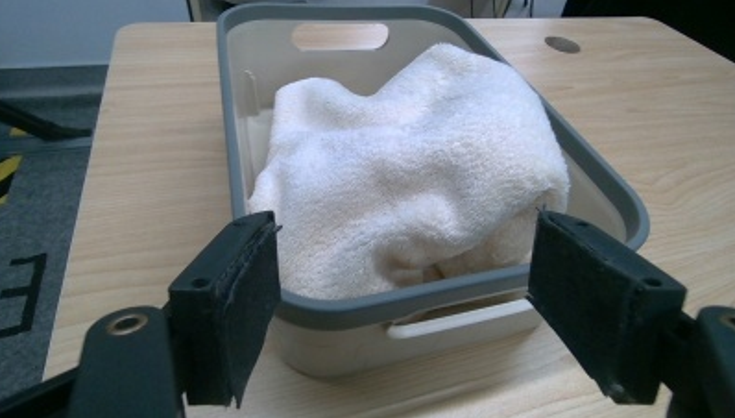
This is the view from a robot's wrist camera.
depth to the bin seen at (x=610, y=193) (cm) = 21.3
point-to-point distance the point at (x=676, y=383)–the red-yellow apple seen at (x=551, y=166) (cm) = Not visible
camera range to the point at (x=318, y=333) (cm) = 16.1
